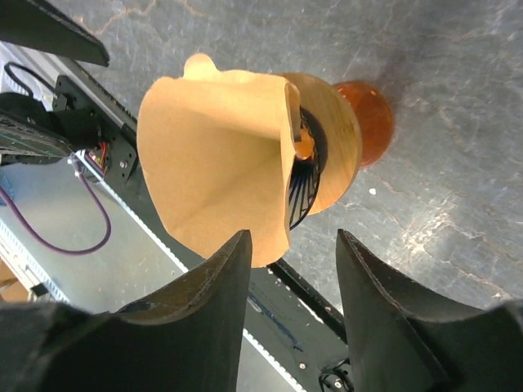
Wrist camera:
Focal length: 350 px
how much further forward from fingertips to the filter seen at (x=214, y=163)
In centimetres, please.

Approx. 7.4 centimetres.

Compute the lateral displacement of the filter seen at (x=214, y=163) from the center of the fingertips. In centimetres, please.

Around 4.9 centimetres left.

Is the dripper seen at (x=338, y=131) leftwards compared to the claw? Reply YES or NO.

NO

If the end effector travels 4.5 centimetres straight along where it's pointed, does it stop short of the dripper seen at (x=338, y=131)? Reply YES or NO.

YES

